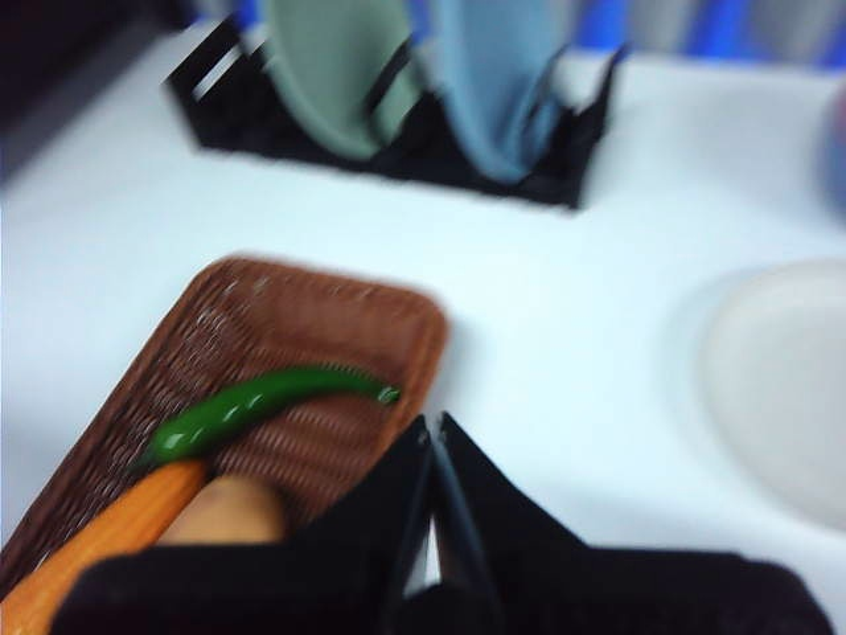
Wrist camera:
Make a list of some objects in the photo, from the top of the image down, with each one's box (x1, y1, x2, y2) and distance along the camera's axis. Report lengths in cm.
1. green plate: [260, 0, 422, 160], 53.2 cm
2. blue plate: [426, 0, 560, 184], 51.4 cm
3. black dish rack: [168, 19, 624, 209], 61.8 cm
4. brown basket: [0, 259, 447, 597], 45.0 cm
5. white plate: [702, 261, 846, 529], 41.4 cm
6. green chili pepper: [132, 366, 401, 468], 37.8 cm
7. orange carrot: [0, 460, 206, 635], 33.1 cm
8. brown potato: [159, 475, 286, 545], 32.2 cm

